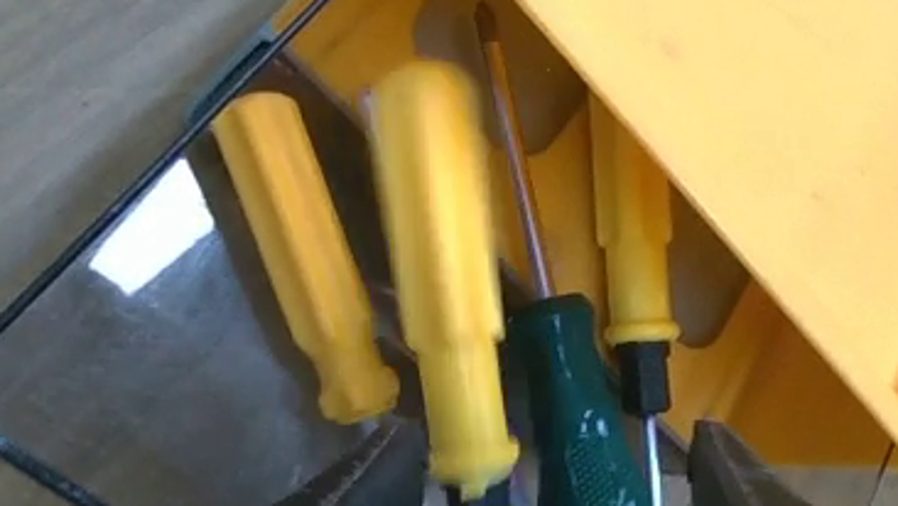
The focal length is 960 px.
<question>Which sideways direction, right or left, would not bring the gripper nearer to the yellow lid located at <783, 38> as the camera sees it?</question>
<answer>left</answer>
<question>When swapping the screwdrivers located at <435, 246> and the yellow lid located at <783, 38>, which object travels toward the left of the frame: the yellow lid located at <783, 38> or the screwdrivers located at <435, 246>?</question>
<answer>the yellow lid</answer>
